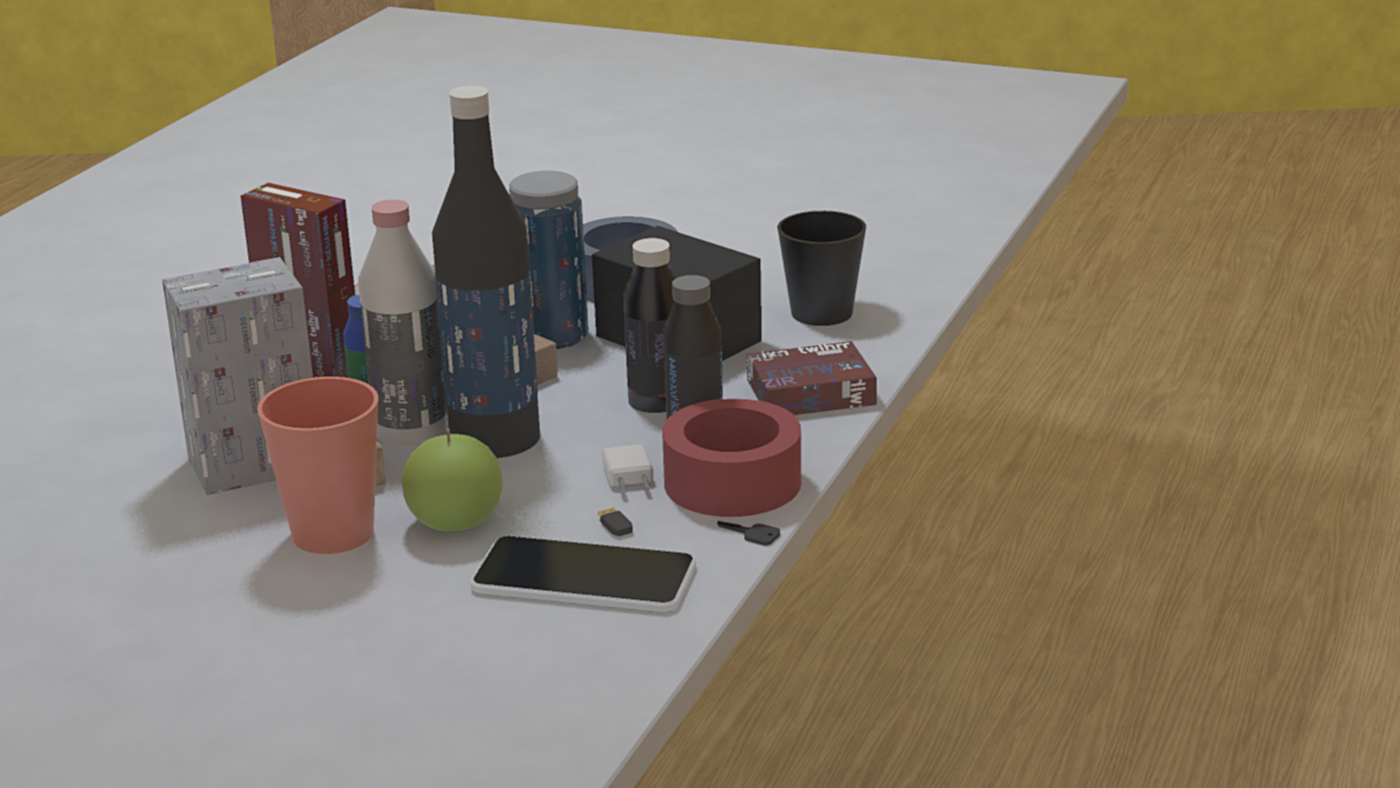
### Is the gap between the camera and the key @ x=754, y=532 smaller than 0.71 metres?
no

### Is the surface at x=359, y=258 or the surface at x=525, y=398 the nearer one?
the surface at x=525, y=398

### How far does the charger @ x=628, y=466 lie from the point of view of this shot? Roughly is fine.
~1.7 metres

### distance camera the box @ x=813, y=378
Roughly is fine.
~1.8 metres

### camera to the surface at x=1358, y=508 distance pls
Roughly is fine.
~3.1 metres

### What depth would a depth sensor at the camera report for the surface at x=531, y=376? Roughly is fine.
~1.8 metres

